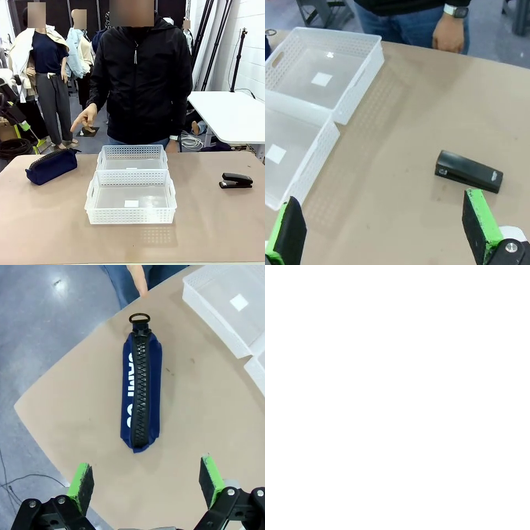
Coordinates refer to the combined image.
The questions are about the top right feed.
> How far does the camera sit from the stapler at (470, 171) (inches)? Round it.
18
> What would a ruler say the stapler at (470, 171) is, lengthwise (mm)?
112
